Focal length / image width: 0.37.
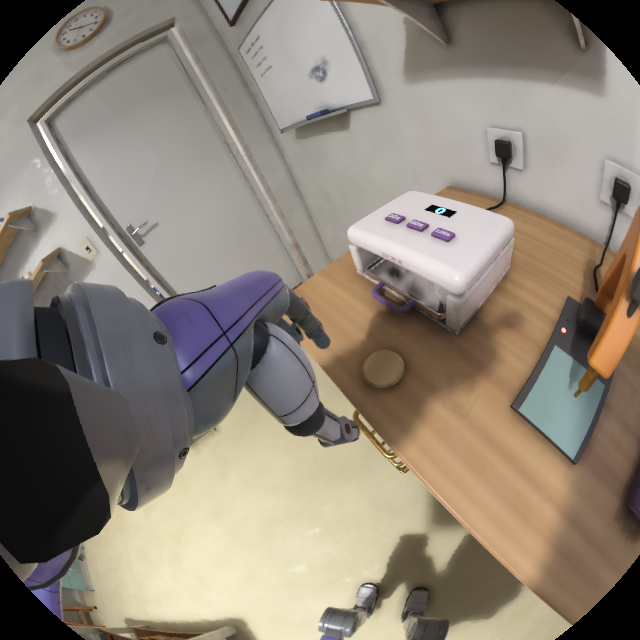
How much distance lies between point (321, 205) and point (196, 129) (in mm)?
859

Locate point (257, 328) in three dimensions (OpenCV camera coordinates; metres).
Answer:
(-0.024, 0.003, 0.090)

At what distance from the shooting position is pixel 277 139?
3.394 feet

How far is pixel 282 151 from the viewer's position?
1.098 m

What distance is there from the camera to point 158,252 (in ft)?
3.744

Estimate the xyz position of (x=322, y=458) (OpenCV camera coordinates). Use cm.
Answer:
(1.1, 62.0, 94.7)

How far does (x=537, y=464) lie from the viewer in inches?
5.17

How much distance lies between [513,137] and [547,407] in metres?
0.487

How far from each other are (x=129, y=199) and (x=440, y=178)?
1.439m

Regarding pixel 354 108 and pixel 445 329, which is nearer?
pixel 445 329

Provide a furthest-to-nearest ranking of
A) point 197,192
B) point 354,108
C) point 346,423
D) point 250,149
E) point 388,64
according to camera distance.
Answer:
point 197,192
point 250,149
point 354,108
point 388,64
point 346,423

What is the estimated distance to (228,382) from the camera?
67 mm

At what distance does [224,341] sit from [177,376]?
0.021 meters

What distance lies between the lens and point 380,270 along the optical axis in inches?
14.38

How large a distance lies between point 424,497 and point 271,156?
70.18 inches

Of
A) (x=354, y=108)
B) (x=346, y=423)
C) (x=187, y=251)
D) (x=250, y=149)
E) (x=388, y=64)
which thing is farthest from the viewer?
(x=187, y=251)

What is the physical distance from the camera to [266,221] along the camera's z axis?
141.8 cm

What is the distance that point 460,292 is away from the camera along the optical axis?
0.705 feet

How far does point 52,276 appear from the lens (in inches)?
27.31

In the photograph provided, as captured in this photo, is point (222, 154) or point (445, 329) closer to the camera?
point (445, 329)

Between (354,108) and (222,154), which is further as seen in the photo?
(222,154)

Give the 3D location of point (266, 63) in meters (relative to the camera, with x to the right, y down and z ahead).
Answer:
(-0.221, -1.059, 0.557)

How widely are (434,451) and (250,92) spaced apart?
1543 millimetres
